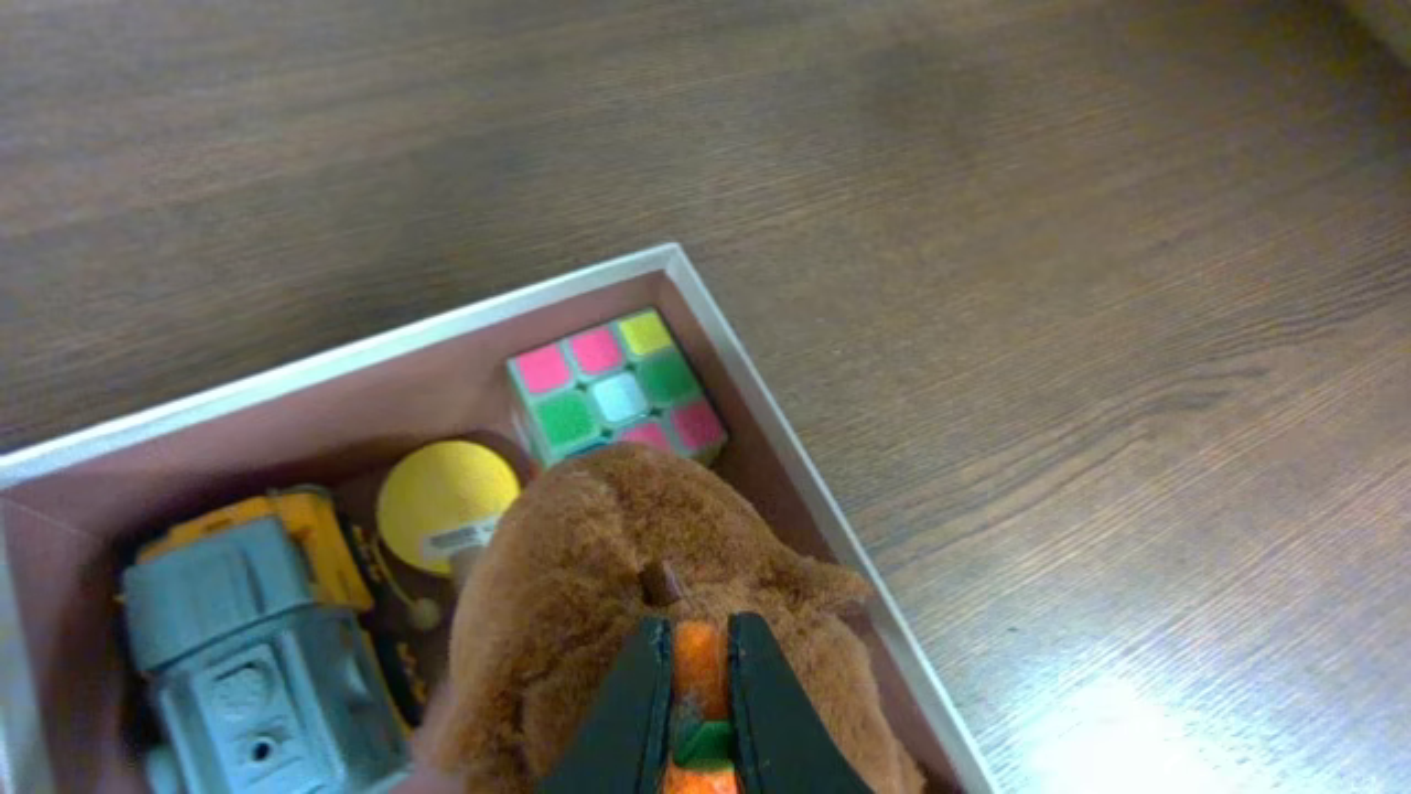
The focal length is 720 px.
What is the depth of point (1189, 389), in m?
0.38
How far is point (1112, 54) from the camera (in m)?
0.49
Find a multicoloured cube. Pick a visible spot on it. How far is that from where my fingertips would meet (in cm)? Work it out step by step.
Where the fingertips would meet: at (700, 652), depth ≈ 9.5 cm
Multicoloured cube: at (609, 389), depth ≈ 23.9 cm
Forward = object depth - fingertip depth = 23.9 - 9.5 = 14.4 cm
Right of the fingertips ≈ -3.2 cm
Down from the fingertips ≈ -3.7 cm
Total distance = √(forward² + right² + down²) = √(14.4² + (-3.2)² + (-3.7)²) = 15.2 cm
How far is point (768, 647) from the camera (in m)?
0.08
